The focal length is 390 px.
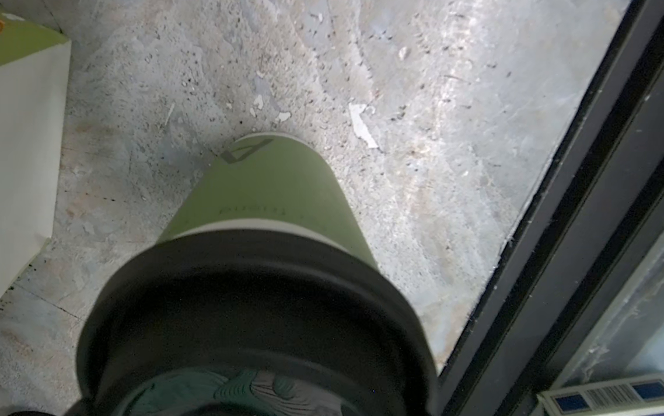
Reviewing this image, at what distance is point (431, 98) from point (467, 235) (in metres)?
0.070

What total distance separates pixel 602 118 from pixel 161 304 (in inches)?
7.47

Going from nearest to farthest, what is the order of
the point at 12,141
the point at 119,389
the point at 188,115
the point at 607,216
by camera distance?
the point at 119,389 < the point at 12,141 < the point at 188,115 < the point at 607,216

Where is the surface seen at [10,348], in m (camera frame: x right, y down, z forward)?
(-0.223, 0.093, 0.236)

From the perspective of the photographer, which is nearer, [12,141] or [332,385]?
[332,385]

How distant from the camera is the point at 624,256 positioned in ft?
0.731

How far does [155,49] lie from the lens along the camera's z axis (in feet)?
0.514

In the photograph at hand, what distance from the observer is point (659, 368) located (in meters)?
0.258

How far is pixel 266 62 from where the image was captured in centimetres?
16.4

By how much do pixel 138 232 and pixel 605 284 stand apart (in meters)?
0.240

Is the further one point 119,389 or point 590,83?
point 590,83

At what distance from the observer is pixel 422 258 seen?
21.9 centimetres

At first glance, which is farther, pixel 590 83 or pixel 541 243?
pixel 541 243

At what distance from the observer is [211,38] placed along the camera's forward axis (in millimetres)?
157

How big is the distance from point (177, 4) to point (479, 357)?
0.788 ft

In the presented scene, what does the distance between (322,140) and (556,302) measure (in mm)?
149

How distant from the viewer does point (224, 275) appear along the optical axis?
7.4 cm

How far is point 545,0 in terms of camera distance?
0.165 meters

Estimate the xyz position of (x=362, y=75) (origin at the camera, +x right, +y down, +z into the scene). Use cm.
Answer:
(1.1, -5.2, 17.1)

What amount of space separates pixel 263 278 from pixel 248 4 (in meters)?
0.121

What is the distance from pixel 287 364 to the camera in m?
0.068

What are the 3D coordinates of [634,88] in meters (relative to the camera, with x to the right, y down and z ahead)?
(0.117, -0.045, 0.185)

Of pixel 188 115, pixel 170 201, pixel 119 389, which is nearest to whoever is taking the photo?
pixel 119 389
